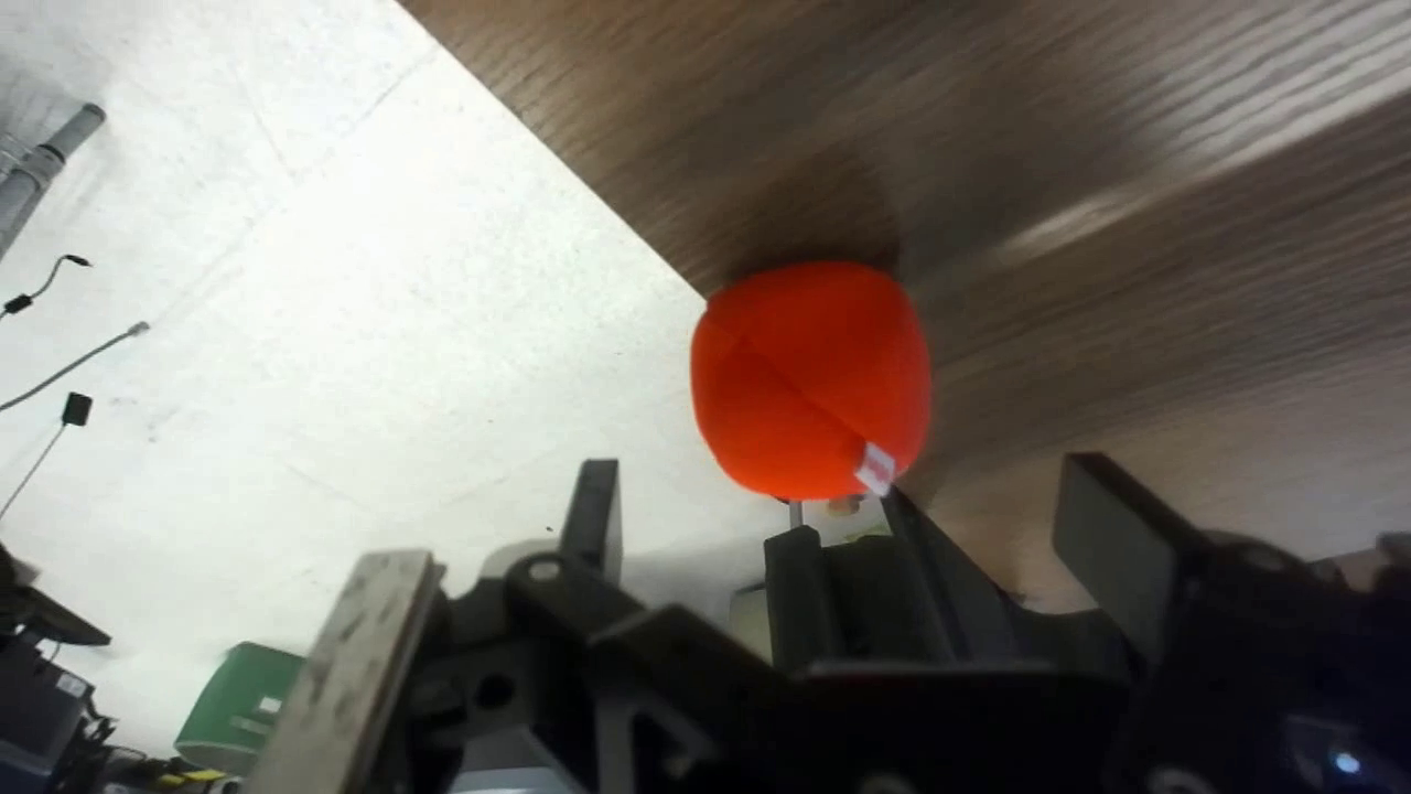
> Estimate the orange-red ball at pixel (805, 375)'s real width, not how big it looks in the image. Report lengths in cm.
4.9 cm
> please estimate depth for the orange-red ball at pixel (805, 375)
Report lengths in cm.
15.3 cm
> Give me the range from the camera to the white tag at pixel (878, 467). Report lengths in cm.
15.7 cm
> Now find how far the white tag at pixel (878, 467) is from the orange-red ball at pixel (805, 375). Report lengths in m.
0.023 m
